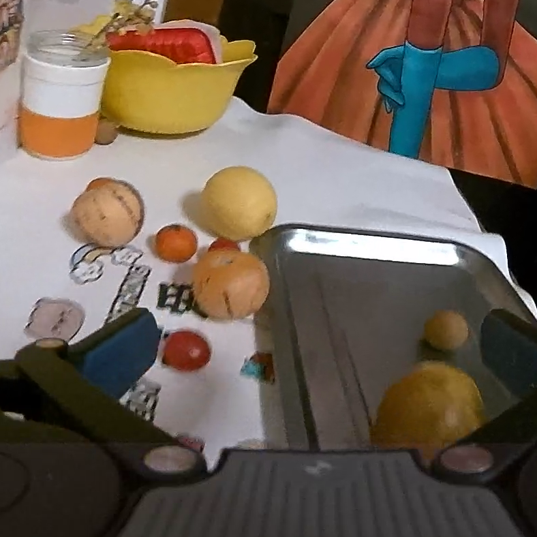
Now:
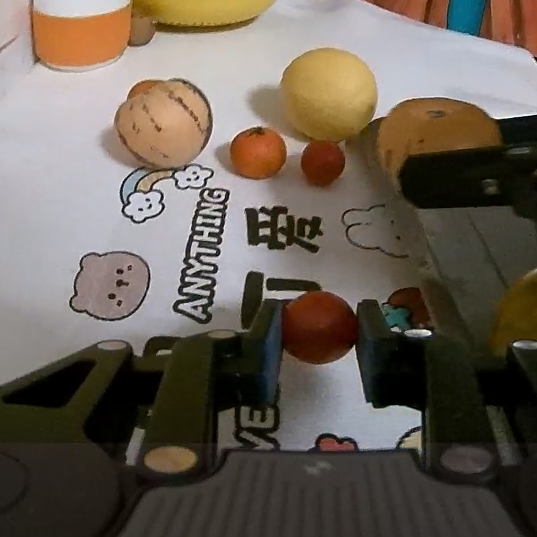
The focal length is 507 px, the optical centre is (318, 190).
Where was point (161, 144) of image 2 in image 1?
[104, 228]
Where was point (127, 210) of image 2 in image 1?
[74, 273]
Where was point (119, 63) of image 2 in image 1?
[85, 157]
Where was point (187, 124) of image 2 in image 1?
[123, 216]
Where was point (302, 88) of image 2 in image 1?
[216, 197]
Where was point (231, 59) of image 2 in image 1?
[175, 165]
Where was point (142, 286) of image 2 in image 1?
[76, 325]
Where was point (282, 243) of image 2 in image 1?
[181, 310]
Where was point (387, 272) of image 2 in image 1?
[254, 339]
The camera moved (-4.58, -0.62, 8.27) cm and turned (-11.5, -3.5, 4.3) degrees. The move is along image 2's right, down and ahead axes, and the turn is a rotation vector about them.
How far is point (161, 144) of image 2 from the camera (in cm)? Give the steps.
Same point in image 1: (104, 228)
Lens distortion: too large to triangulate
Depth: about 23.4 cm
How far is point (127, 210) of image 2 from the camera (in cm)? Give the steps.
Same point in image 1: (74, 273)
Lens distortion: too large to triangulate
Depth: about 22.6 cm
